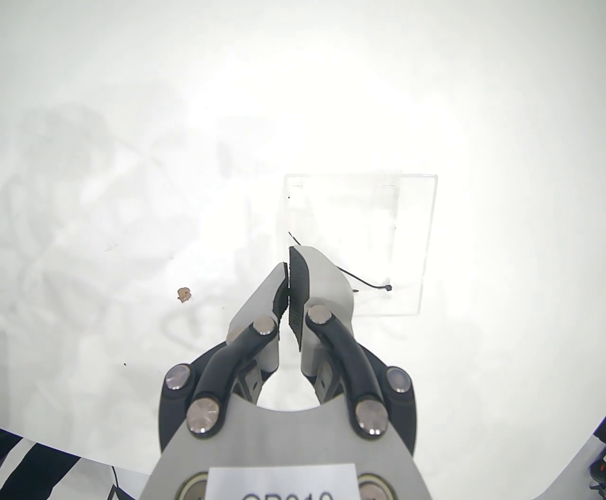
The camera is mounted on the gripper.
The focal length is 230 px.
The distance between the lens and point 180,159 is 170 millimetres.
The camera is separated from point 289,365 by 211 millimetres.
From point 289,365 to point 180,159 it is 197 millimetres.
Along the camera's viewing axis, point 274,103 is 163 millimetres out.
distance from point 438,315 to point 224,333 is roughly 194 millimetres
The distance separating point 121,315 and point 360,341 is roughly 212 millimetres.
